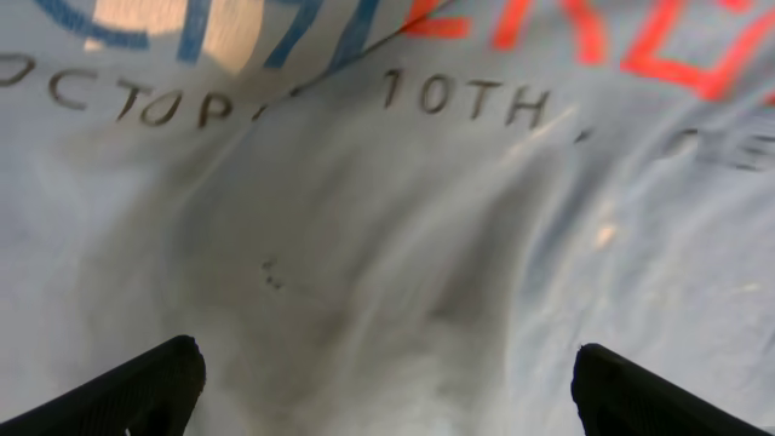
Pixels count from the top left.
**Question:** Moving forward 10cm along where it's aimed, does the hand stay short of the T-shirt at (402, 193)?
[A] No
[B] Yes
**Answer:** [A] No

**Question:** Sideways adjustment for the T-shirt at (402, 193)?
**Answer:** Right 0.6cm

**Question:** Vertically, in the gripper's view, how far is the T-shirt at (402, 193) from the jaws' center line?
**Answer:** Up 1.5cm

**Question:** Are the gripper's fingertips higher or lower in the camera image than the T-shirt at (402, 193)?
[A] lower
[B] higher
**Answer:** [A] lower

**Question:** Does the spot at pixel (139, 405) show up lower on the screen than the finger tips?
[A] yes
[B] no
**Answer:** [A] yes

